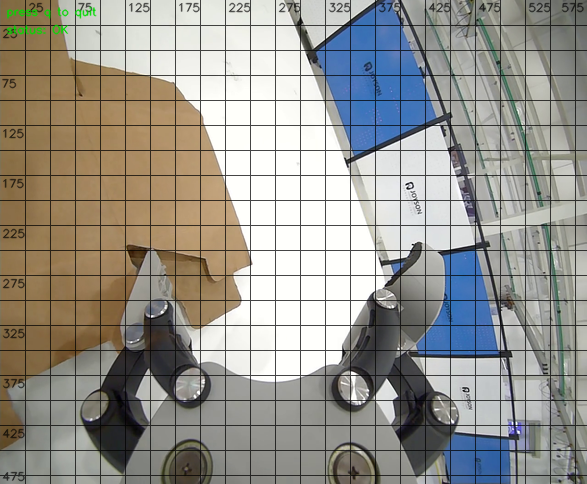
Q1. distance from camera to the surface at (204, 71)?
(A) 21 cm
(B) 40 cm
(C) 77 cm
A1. (A)

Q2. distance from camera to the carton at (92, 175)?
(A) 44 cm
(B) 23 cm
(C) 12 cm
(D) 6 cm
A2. (C)

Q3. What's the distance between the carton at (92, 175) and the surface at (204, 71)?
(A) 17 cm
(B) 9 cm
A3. (A)

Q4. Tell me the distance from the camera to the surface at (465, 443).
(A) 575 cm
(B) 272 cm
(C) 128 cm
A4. (B)

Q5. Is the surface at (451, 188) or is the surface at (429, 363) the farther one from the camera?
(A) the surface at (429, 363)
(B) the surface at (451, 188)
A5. (A)

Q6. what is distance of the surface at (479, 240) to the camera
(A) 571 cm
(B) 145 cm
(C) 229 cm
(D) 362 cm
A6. (C)

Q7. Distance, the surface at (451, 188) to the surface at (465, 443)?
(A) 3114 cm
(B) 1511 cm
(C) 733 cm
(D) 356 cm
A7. (D)

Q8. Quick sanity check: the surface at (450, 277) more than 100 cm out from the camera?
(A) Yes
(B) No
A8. (A)

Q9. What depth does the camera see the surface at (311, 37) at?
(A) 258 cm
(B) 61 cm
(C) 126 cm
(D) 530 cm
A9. (A)

